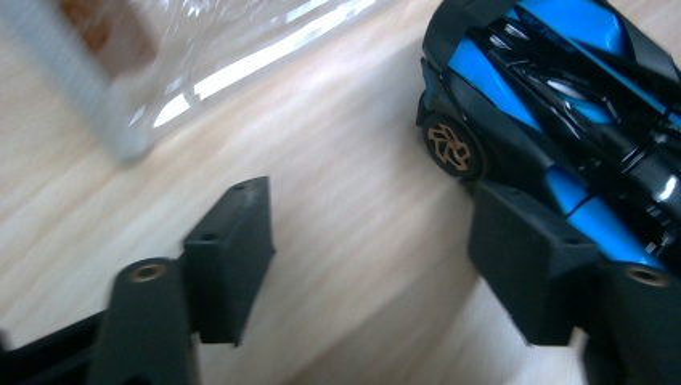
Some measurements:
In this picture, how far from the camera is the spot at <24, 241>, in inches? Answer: Approx. 4.3 in.
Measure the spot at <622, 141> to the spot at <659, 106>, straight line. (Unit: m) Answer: Approx. 0.011 m.
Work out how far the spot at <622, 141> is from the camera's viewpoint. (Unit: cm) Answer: Approx. 7.2 cm.
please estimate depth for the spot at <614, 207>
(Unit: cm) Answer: Approx. 7.3 cm.
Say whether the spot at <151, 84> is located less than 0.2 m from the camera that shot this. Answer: Yep.
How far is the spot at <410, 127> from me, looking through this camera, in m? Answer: Approx. 0.124 m.
